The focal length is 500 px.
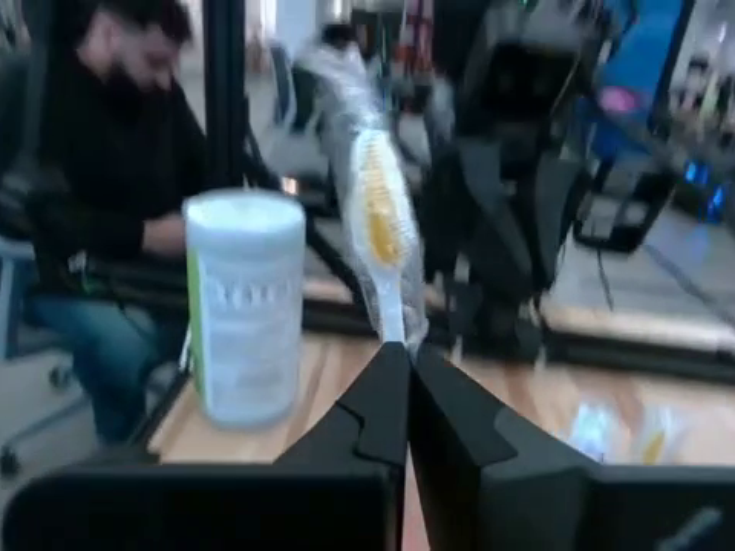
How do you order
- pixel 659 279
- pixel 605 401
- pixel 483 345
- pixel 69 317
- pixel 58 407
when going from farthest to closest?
1. pixel 659 279
2. pixel 58 407
3. pixel 69 317
4. pixel 483 345
5. pixel 605 401

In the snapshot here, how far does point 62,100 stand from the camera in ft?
2.05

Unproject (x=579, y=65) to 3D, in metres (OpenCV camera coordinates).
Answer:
(0.104, -0.104, 0.246)

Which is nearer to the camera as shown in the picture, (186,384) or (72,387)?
(186,384)

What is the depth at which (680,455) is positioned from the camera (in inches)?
20.80

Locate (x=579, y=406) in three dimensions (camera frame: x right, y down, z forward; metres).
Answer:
(0.249, 0.154, 0.586)

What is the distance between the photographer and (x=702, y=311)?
2862mm

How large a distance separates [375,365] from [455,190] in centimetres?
17.2

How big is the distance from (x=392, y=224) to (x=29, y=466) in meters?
1.68

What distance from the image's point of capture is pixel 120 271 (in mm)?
728

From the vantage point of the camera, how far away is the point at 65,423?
61.14 inches

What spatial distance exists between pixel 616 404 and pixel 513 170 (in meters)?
0.46

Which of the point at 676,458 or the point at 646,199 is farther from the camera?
the point at 676,458

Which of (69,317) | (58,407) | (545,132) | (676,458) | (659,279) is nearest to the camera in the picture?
(545,132)

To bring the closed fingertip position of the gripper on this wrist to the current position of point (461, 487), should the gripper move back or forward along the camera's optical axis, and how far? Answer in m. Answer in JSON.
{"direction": "back", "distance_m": 0.044}

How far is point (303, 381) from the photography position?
0.57 metres

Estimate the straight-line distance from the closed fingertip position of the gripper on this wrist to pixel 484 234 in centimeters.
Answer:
13.8

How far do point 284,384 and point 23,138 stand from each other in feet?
1.49

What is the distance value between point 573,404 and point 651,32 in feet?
2.07

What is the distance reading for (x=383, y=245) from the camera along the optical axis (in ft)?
0.47

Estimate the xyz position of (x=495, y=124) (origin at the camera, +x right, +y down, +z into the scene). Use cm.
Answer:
(6.7, -7.9, 26.2)

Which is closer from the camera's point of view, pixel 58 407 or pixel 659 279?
pixel 58 407

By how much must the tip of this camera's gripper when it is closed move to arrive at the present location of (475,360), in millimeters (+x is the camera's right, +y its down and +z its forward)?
(132, 92, 540)

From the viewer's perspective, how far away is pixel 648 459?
0.52 meters

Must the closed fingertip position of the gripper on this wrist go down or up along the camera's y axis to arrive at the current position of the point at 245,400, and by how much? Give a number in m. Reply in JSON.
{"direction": "down", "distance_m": 0.102}

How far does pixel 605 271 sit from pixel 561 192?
3.33m

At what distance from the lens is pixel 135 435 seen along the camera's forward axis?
0.47 m
